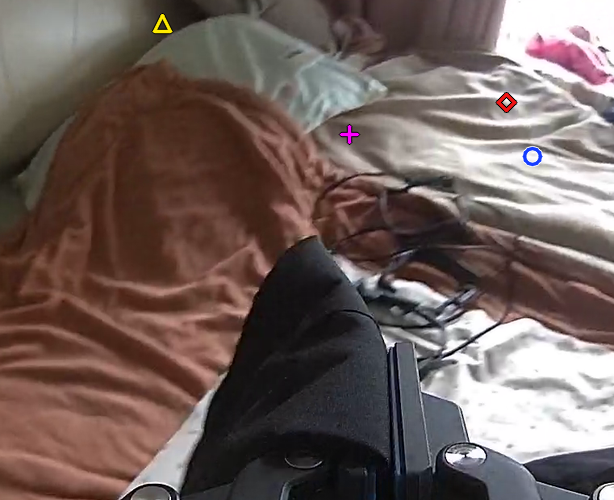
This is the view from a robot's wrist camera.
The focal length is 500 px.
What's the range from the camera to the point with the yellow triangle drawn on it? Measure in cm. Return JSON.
{"value_cm": 92.3}
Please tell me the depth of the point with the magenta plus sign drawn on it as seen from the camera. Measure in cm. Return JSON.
{"value_cm": 84.8}
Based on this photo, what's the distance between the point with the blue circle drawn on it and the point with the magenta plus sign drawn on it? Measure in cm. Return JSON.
{"value_cm": 38.7}
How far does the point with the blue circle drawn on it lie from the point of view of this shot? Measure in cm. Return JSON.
{"value_cm": 91.6}
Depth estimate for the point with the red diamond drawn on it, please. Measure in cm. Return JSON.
{"value_cm": 103.1}
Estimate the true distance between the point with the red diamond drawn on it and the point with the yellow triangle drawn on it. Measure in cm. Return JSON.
{"value_cm": 78.2}
